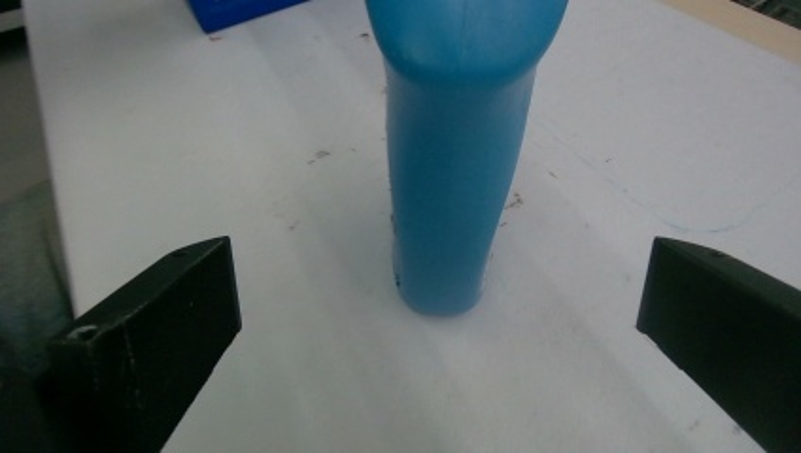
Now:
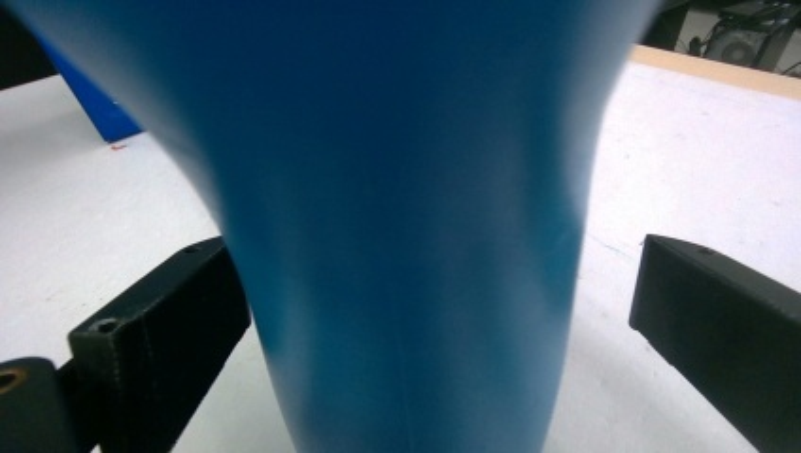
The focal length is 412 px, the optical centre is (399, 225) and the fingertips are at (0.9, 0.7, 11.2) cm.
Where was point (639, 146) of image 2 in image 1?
[634, 86]
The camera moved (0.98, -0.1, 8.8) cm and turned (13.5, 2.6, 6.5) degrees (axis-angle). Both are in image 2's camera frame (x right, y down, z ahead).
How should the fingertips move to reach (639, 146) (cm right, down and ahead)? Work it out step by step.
Match in image 1: (634, 86)
Lens distortion: small
Corrected for the turn = (634, 86) rotated by (-13.5, -2.6, -6.5) degrees = (587, 167)
Shift in x = 587 - 639 = -52 px
Pixels from centre = 587 - 399 = 188 px
Depth = (focal length * move right - pixels from centre * move ahead) / shift = (412 * 0.98 - 188 * 8.8) / (-52) = (403.76 - 1654.4) / (-52) = -1250.64 / (-52) = 24.1 cm
Right of the camera ≈ 14.2 cm
Down from the camera ≈ -4.7 cm
From the fingertips = (right, down, depth) - fingertips = (14.2, -4.7, 24.1) - (0.9, 0.7, 11.2) = (13.3, -5.4, 12.9) cm
Is that point where the fingertips would close? no
